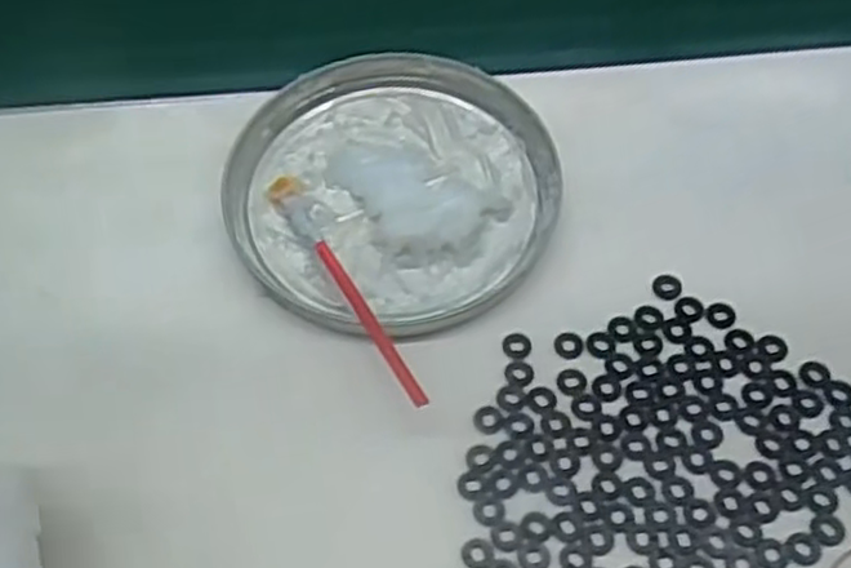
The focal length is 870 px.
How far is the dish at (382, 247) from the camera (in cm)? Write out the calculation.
Edge pixels: (221, 194), (563, 194)
True size ~ 13.7 cm
Size in the image = 563 - 221 = 342 px
Depth = focal length * true size / size in the image = 870 * 13.7 / 342 = 34.9 cm
